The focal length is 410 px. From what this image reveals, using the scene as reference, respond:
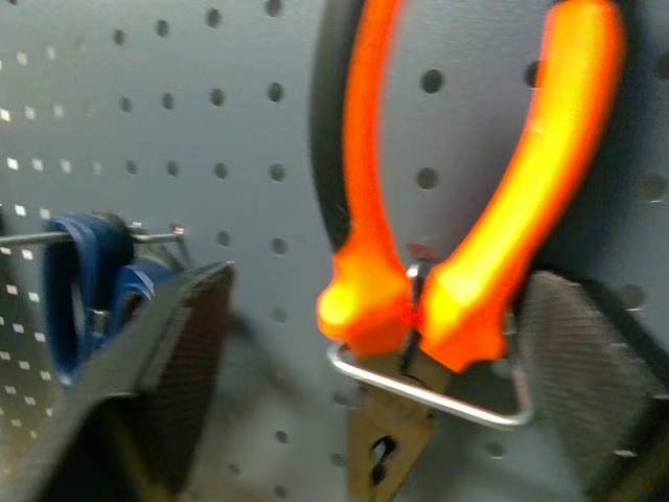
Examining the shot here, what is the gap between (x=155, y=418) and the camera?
6.1 centimetres

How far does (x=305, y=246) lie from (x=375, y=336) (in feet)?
0.153

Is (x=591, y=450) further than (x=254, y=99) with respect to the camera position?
No

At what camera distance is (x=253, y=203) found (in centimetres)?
13.7

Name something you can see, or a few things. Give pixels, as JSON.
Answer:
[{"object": "wire hook", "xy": [439, 398]}]

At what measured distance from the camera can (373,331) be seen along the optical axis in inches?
3.64

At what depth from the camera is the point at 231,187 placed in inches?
5.48

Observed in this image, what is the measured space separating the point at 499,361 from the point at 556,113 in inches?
2.42

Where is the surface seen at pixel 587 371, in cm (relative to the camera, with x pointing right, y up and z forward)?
(4.5, -2.1, 7.1)

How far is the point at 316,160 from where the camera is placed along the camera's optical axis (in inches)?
3.09

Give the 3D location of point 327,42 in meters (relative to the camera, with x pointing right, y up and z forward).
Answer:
(0.000, 0.035, 0.070)

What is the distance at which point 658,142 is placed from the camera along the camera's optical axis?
83 millimetres

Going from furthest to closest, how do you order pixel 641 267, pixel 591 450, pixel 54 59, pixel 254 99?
pixel 54 59 → pixel 254 99 → pixel 641 267 → pixel 591 450

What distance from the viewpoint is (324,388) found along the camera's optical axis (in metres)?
0.142

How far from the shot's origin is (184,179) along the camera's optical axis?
5.83 inches

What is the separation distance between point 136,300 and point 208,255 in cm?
2.9

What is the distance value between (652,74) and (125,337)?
11.1cm

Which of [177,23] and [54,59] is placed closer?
[177,23]
